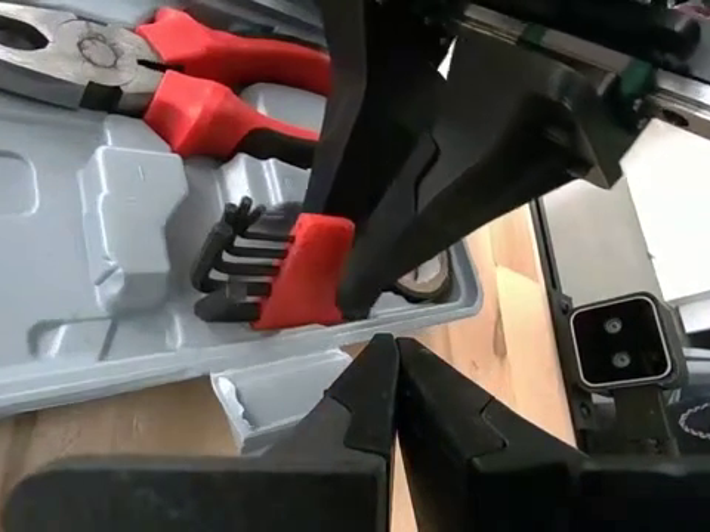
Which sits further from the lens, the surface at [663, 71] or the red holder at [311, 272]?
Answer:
the red holder at [311, 272]
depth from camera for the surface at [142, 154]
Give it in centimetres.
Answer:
12.5 centimetres
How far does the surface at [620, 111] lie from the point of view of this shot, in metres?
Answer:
0.101 metres
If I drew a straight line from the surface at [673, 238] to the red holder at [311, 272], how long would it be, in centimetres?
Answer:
340.4 centimetres
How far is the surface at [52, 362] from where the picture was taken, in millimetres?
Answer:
106 millimetres
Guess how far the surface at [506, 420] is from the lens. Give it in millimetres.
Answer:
66 millimetres
